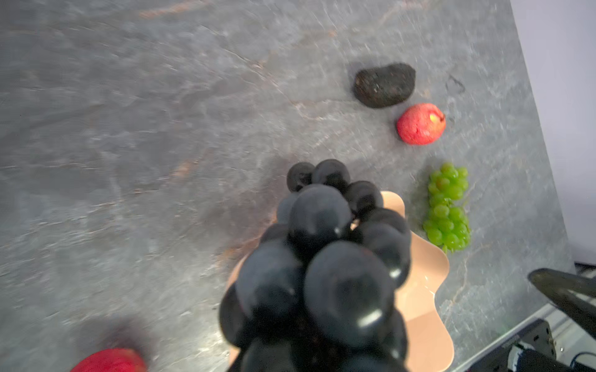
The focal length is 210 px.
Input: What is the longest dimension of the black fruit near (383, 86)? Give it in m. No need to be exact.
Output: 0.08 m
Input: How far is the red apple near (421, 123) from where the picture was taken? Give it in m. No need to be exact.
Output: 0.28 m
